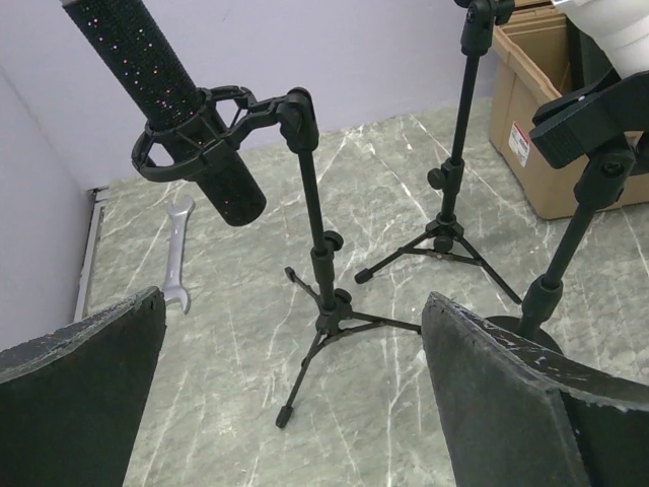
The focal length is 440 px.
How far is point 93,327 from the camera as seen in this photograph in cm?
10.1

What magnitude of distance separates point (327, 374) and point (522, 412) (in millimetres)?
414

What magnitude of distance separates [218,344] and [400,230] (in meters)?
0.280

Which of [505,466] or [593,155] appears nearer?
[505,466]

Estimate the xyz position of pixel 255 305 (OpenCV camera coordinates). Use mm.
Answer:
(-87, 78, 544)

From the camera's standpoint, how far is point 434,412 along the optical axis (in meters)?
0.439

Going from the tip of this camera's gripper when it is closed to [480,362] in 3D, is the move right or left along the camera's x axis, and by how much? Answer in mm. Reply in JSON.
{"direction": "right", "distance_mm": 46}

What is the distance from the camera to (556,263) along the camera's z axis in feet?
1.078

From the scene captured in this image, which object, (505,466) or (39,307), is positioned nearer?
(505,466)

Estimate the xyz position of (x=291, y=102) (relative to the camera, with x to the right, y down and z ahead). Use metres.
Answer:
(-0.020, -0.084, 0.263)

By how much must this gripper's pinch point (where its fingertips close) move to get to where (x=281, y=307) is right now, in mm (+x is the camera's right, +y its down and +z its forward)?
(-43, 61, 390)

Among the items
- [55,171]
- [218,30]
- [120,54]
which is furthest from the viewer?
[55,171]

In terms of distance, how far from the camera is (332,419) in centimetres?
44.5

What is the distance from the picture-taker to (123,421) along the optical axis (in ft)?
0.374

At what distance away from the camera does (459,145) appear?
0.426 m

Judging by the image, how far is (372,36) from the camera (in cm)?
66.9

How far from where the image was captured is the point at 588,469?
0.062 m

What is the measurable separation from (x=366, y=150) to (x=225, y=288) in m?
0.328

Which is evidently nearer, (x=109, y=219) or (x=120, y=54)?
(x=120, y=54)

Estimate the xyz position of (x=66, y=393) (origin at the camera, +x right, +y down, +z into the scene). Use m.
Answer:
(-0.053, 0.031, 0.087)

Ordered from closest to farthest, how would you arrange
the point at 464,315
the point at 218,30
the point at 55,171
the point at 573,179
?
1. the point at 464,315
2. the point at 573,179
3. the point at 218,30
4. the point at 55,171

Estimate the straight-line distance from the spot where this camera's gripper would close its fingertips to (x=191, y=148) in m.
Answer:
0.173

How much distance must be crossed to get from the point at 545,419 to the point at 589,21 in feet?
0.679

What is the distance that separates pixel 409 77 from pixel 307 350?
19.19 inches

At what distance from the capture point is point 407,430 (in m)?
0.431

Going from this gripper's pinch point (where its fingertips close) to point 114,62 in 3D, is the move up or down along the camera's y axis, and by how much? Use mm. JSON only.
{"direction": "up", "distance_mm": 124}

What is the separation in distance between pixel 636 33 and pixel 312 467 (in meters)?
0.407
